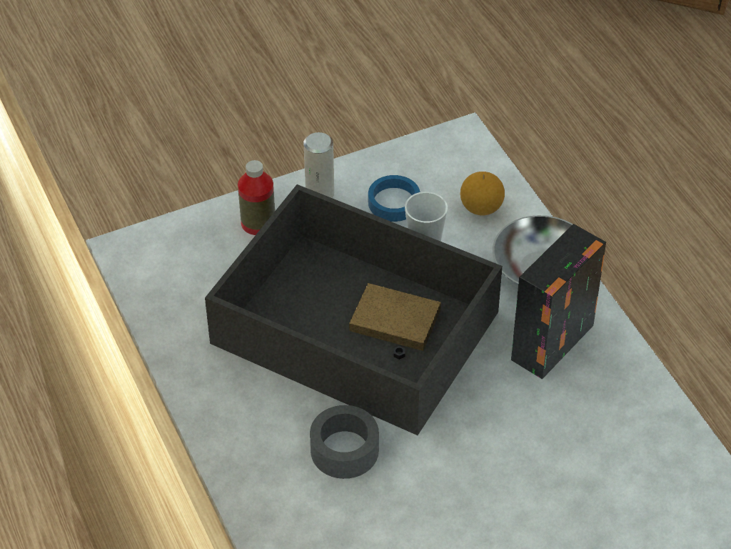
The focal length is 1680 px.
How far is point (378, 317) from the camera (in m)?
2.872
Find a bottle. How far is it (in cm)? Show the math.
Location: (255, 197)
Opposite edges: (239, 198), (273, 196)
Size in the image = √((273 − 239)² + (198 − 196)²) = 34 px
True size ≈ 6.0 cm
Distance = focal length × true size / size in the image = 1680 × 6.0 / 34 = 296.5 cm
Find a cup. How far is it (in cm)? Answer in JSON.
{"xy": [426, 214], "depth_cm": 298.2}
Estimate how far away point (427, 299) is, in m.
2.898
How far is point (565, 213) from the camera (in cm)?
409.9
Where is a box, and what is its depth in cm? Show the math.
Location: (395, 317)
Opposite edges: (357, 306), (432, 326)
Size in the image = √((432 − 357)² + (326 − 306)²) = 78 px
True size ≈ 13.6 cm
Distance = focal length × true size / size in the image = 1680 × 13.6 / 78 = 292.9 cm
